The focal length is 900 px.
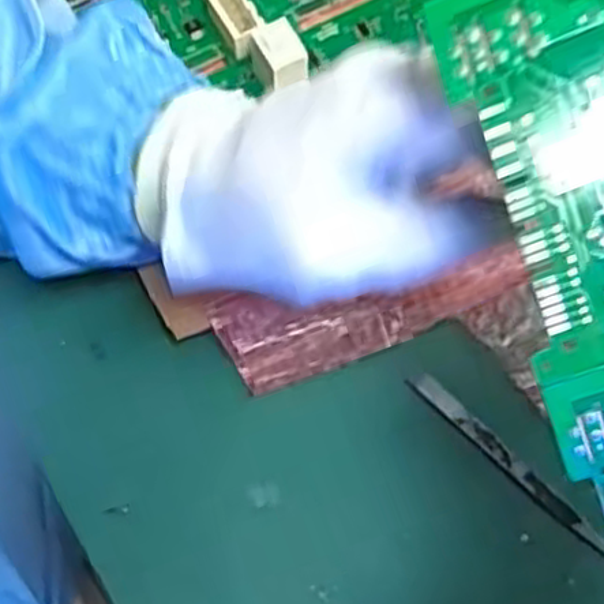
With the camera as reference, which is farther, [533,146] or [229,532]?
[229,532]

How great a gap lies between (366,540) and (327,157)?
0.160 metres

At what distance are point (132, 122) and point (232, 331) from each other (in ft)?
0.326

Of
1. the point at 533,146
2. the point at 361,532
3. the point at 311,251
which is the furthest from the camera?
the point at 361,532

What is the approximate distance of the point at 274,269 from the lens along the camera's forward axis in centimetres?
28.9

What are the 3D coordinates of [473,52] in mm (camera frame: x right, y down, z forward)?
(41, -59, 234)

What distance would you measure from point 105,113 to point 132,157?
0.053ft

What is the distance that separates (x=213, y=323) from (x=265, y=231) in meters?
0.095

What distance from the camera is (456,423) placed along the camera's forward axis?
0.374m

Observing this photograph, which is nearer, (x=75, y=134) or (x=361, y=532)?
(x=75, y=134)

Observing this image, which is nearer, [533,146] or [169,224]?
[533,146]

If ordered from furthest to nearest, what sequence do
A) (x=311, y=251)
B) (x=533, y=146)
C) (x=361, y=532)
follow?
(x=361, y=532), (x=311, y=251), (x=533, y=146)

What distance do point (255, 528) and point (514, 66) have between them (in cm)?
20.5

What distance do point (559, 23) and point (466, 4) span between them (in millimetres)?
22

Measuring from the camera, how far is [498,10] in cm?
23.2

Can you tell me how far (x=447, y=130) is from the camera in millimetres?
256

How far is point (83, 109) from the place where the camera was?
30.2cm

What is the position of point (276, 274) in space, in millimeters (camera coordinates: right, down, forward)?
(-9, -7, 290)

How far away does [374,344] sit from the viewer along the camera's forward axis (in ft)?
1.239

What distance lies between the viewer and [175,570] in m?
0.347

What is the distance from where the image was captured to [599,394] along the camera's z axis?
0.230 metres

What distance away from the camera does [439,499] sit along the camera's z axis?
0.360 metres

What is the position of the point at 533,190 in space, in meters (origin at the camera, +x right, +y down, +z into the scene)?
(0.057, -0.026, 0.232)
